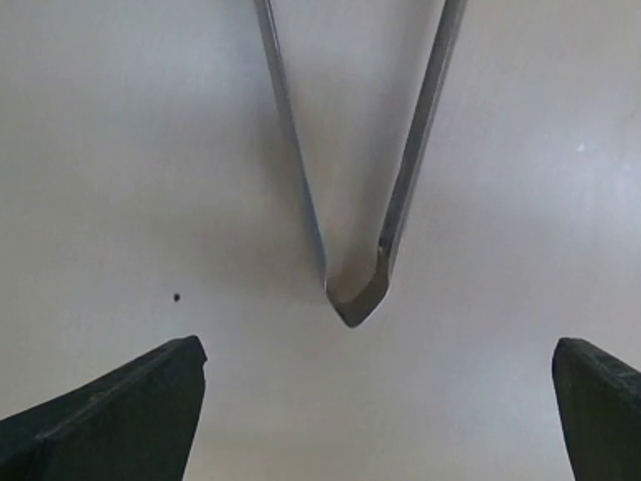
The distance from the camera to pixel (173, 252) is 22.8 cm.
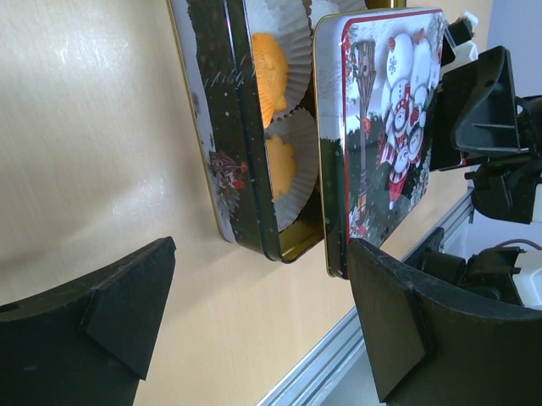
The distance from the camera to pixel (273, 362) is 30.7 cm.
